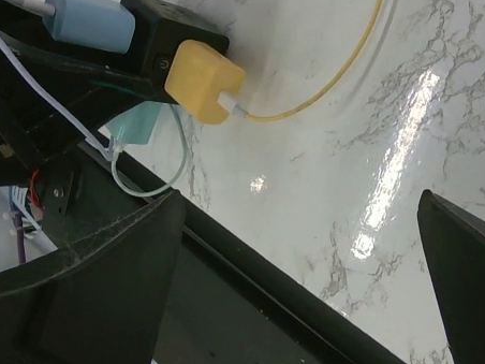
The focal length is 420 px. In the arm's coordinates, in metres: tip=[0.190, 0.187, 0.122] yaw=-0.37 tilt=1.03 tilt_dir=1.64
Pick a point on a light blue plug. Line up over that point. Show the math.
Light blue plug: pixel (86, 19)
Where the gripper would land: (410, 184)
Gap right in the picture ≈ -0.161 m
Gap up in the picture ≈ 0.099 m
Picture right, in the arm's axes = (cos(yaw), sin(yaw)) = (cos(-0.37), sin(-0.37)) = (0.932, -0.362)
Picture up, in the arm's axes = (-sin(yaw), cos(yaw)) = (0.362, 0.932)
Move = gap right · picture right + gap up · picture up = -0.161 · (0.932, -0.362) + 0.099 · (0.362, 0.932) = (-0.114, 0.151) m
New position = tip + move = (0.190, 0.187) + (-0.114, 0.151) = (0.076, 0.338) m
Length of the move = √((-0.114)² + 0.151²) = 0.189 m
Lined up before the move (within 0.02 m)? 0.189 ≥ 0.02, so no
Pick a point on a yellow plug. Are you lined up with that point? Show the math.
Yellow plug: pixel (203, 73)
Where the gripper would land: (410, 184)
Gap right in the picture ≈ -0.121 m
Gap up in the picture ≈ 0.070 m
Picture right, in the arm's axes = (cos(yaw), sin(yaw)) = (cos(-0.37), sin(-0.37)) = (0.932, -0.362)
Picture up, in the arm's axes = (-sin(yaw), cos(yaw)) = (0.362, 0.932)
Move = gap right · picture right + gap up · picture up = -0.121 · (0.932, -0.362) + 0.070 · (0.362, 0.932) = (-0.087, 0.109) m
New position = tip + move = (0.190, 0.187) + (-0.087, 0.109) = (0.103, 0.296) m
Length of the move = √((-0.087)² + 0.109²) = 0.139 m
Lined up (within 0.02 m)? 0.139 ≥ 0.02, so no
